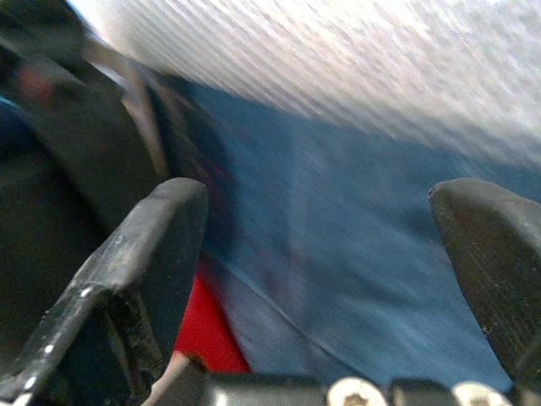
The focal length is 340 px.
farther object (the spot at (x=294, y=172) | the spot at (x=279, y=348))	the spot at (x=279, y=348)
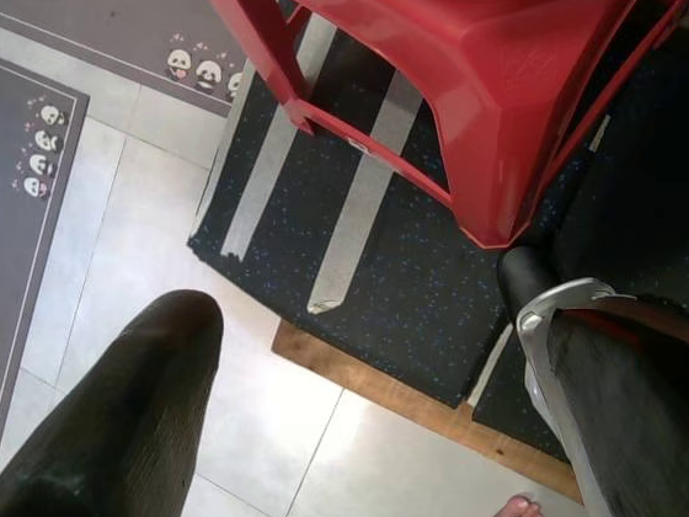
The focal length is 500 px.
farther object (the spot at (x=7, y=262) | the spot at (x=460, y=419))	the spot at (x=7, y=262)
